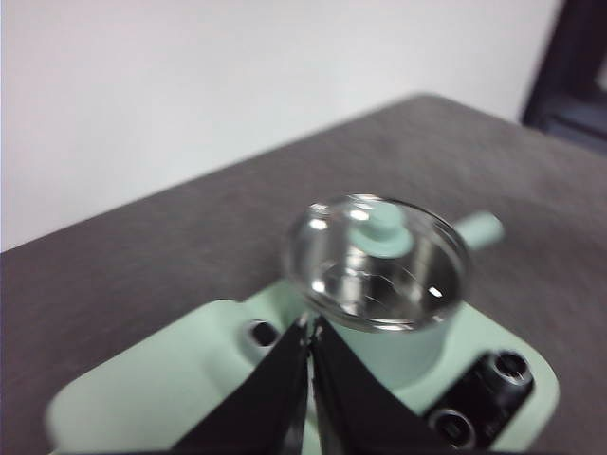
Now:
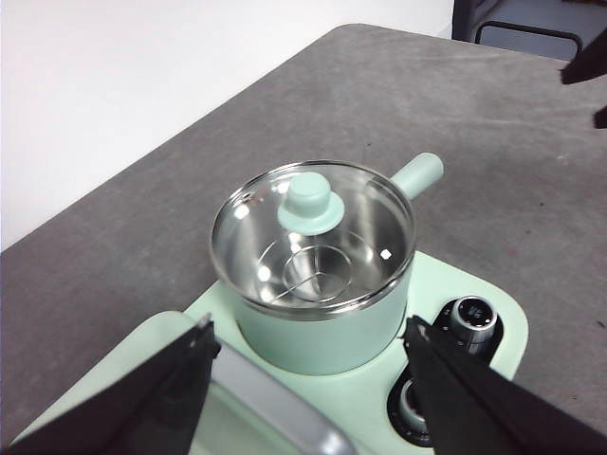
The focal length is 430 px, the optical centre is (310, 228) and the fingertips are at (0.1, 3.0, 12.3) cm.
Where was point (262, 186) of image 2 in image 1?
[339, 207]
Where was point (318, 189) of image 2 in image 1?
[394, 218]
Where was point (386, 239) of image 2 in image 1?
[437, 281]
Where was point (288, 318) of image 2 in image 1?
[341, 323]
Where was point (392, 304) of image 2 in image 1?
[430, 340]
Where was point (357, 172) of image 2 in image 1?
[425, 216]
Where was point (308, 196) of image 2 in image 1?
[385, 222]
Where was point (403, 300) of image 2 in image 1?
[440, 341]
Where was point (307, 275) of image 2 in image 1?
[355, 298]
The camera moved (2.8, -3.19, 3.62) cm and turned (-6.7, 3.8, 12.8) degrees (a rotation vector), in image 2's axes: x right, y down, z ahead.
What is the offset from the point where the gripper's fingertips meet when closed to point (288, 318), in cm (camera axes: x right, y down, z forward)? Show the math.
In image 1: (341, 323)
Lens distortion: small
Without the rotation = (341, 323) rotated by (6.7, -3.8, -12.8) degrees = (327, 266)
Disparity in y = 266 - 318 = -52 px
Pixels from centre = 266 - 228 = 38 px
Depth = (focal length * move down - pixels from centre * move ahead) / disparity = (430 * (-3.19) - 38 * 3.62) / (-52) = (-1371.7 - 137.56) / (-52) = -1509.26 / (-52) = 29.0 cm
Right of the camera = (x - centre x) * depth / focal length = (288 - 310) * 29.0 / 430 = -1.5 cm
Down from the camera = (y - centre y) * depth / focal length = (318 - 228) * 29.0 / 430 = 6.1 cm
From the fingertips = (right, down, depth) - fingertips = (-1.5, 6.1, 29.0) - (0.1, 3.0, 12.3) = (-1.6, 3.1, 16.7) cm
Between the fingers? no
